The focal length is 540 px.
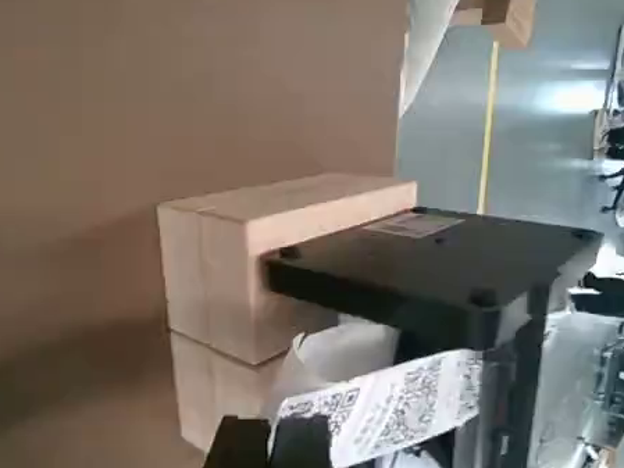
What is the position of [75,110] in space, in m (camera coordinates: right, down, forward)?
(-0.147, -0.076, 0.338)

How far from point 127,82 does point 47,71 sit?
5.2cm

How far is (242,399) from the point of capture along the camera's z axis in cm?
36.6

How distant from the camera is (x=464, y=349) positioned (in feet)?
0.833

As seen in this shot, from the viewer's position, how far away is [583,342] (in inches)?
181.25

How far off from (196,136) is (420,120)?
174.6 centimetres

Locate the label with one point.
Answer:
(382, 407)

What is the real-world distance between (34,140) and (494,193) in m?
2.574

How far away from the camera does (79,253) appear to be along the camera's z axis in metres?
0.352

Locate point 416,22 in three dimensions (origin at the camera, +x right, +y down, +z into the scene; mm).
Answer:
(184, -373, 981)

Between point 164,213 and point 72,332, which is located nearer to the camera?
point 72,332

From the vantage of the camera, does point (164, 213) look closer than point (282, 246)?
No

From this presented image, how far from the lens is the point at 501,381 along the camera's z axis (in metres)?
0.302

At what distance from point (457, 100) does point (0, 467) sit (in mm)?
2188

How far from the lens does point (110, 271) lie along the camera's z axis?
370 millimetres

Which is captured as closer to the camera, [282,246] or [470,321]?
[470,321]

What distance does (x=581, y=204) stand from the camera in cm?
386.1

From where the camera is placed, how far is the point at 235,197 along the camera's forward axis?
0.407 metres
